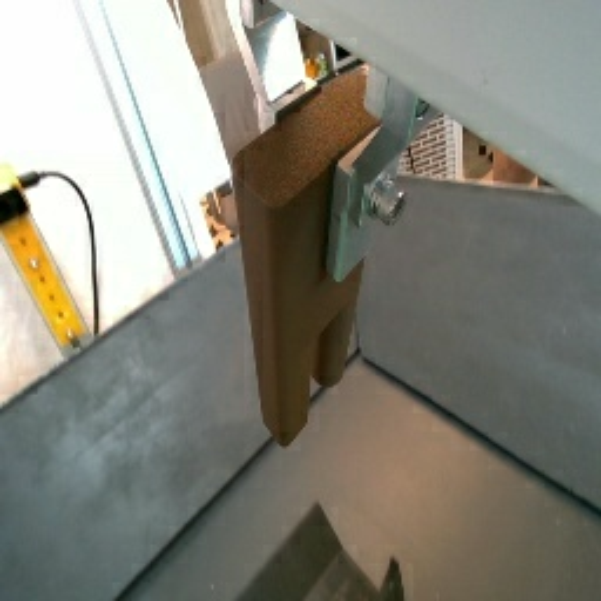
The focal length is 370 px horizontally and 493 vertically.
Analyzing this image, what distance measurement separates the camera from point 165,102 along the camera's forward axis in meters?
0.516

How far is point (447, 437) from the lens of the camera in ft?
1.339

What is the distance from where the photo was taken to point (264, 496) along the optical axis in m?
0.426

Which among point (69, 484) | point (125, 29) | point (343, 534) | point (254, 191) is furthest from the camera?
point (125, 29)

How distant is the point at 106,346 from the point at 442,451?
1.343 feet

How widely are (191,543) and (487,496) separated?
315mm

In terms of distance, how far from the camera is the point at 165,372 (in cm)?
46.7

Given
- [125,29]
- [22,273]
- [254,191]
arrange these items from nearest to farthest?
1. [254,191]
2. [22,273]
3. [125,29]

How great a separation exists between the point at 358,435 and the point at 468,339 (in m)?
0.154

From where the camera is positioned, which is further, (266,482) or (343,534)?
(266,482)

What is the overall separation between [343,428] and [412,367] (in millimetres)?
105

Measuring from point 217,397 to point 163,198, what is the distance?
0.237 metres

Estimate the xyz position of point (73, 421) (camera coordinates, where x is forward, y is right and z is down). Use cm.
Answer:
(42.3, -25.5, 10.3)

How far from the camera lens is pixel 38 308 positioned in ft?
1.531

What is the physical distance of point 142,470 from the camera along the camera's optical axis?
0.424 meters

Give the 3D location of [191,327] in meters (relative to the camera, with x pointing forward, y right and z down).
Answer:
(0.493, -0.137, 0.025)

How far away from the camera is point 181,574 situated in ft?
1.278

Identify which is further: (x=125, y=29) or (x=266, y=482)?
(x=125, y=29)

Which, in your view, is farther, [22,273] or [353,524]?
[22,273]

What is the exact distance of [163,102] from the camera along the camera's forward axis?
0.515 metres

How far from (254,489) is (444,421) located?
231mm

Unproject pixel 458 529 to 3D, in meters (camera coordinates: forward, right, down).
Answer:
(0.340, 0.154, 0.159)

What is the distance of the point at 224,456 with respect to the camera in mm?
452
